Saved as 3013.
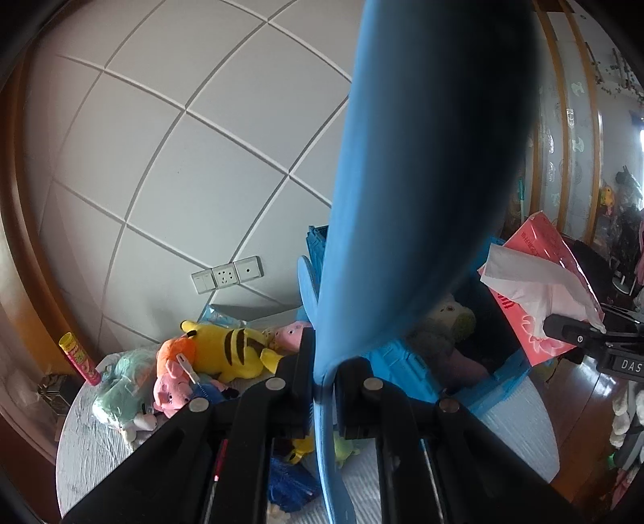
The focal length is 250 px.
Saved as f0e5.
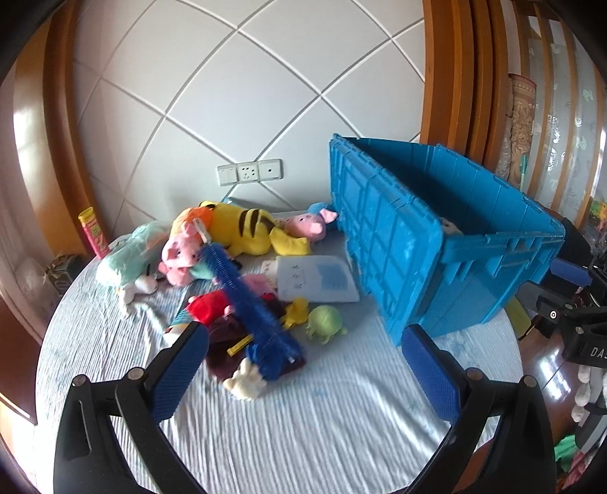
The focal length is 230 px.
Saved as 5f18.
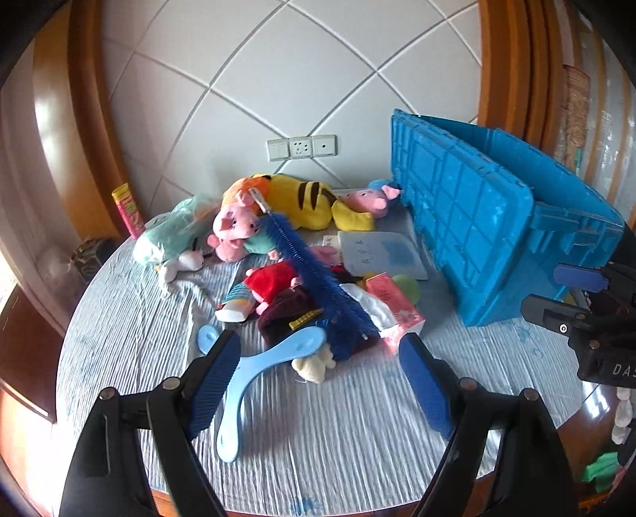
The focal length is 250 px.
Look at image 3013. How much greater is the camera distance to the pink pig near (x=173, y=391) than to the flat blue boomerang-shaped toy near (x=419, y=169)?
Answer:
0.375 meters more distance.
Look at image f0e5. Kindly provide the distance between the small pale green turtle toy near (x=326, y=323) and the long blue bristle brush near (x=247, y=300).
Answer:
Straight line: 0.162 meters.
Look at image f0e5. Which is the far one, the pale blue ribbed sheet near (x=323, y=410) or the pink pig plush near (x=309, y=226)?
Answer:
The pink pig plush is more distant.
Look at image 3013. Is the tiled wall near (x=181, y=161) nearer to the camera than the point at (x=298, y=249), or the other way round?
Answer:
The tiled wall near (x=181, y=161).
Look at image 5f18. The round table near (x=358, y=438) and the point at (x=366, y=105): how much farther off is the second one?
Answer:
The point at (x=366, y=105) sits 0.447 meters further back.
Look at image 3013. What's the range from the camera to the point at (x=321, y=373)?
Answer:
It's about 0.088 meters away.
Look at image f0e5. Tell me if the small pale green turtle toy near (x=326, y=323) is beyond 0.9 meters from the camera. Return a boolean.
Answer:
false
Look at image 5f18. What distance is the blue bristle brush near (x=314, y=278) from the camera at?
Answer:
It's about 0.423 meters away.
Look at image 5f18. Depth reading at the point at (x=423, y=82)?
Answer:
Estimated at 0.666 meters.
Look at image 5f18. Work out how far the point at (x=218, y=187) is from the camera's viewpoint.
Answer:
Looks like 0.927 meters.
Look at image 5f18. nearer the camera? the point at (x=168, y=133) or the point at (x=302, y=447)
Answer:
The point at (x=302, y=447) sits closer.
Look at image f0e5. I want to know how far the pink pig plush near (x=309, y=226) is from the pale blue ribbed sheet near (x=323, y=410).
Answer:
About 0.486 meters.
